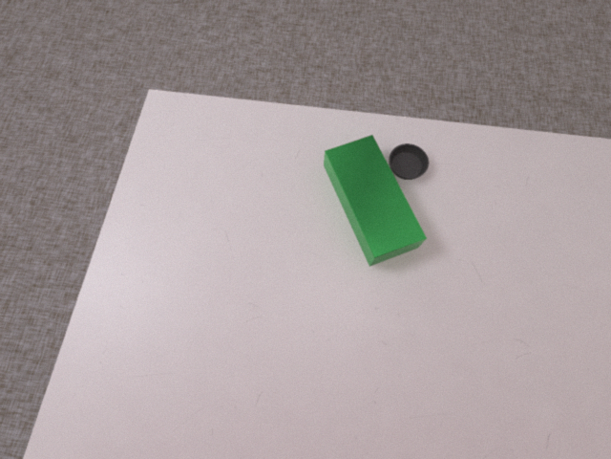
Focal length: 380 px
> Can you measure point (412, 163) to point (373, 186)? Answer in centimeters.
10.6
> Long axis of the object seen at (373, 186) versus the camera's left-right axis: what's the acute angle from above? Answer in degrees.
69
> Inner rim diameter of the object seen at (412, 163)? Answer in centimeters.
5.6
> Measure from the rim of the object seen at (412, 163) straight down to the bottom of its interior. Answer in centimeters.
1.4
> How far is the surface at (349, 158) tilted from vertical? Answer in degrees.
90
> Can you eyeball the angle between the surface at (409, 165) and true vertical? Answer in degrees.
90
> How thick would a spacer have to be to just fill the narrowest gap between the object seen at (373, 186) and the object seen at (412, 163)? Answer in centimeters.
1.4
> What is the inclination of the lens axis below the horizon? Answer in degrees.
70
